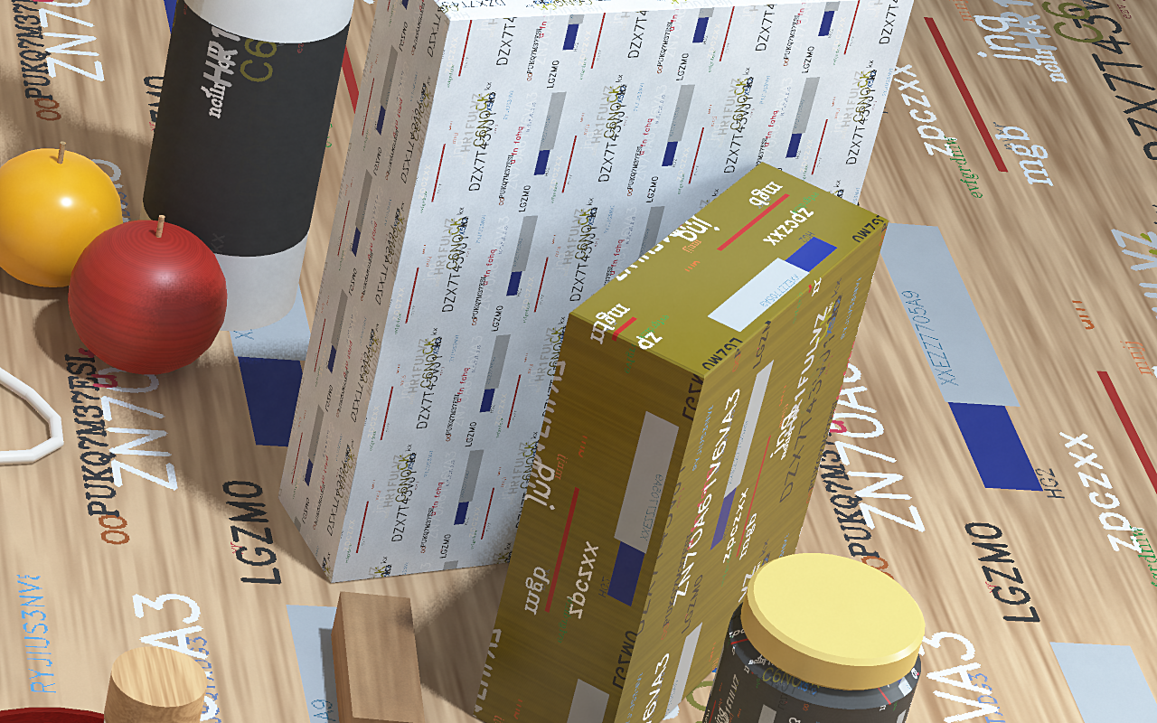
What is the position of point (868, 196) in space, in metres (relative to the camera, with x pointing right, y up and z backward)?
(0.145, 0.082, -2.144)

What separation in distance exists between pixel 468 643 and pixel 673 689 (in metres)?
0.088

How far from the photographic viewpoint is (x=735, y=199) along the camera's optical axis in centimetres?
171.8

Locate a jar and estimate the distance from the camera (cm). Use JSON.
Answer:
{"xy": [819, 646], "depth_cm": 158.3}

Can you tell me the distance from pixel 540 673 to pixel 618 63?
24.3 cm

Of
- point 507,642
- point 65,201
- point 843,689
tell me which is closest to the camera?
point 843,689

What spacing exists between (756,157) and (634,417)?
0.546 ft

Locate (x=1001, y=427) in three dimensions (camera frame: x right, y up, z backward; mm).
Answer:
(196, -31, -1989)

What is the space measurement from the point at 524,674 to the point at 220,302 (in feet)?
0.844

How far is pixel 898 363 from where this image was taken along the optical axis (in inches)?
79.45

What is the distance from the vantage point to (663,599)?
5.513 feet

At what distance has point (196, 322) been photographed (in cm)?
185.4

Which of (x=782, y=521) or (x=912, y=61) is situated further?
(x=912, y=61)

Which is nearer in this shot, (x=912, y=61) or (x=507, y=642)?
(x=507, y=642)

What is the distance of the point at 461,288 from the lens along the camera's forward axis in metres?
1.720

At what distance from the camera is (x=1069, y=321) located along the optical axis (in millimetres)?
2082

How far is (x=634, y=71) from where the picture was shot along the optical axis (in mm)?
1693

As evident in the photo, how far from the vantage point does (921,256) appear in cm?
210.6
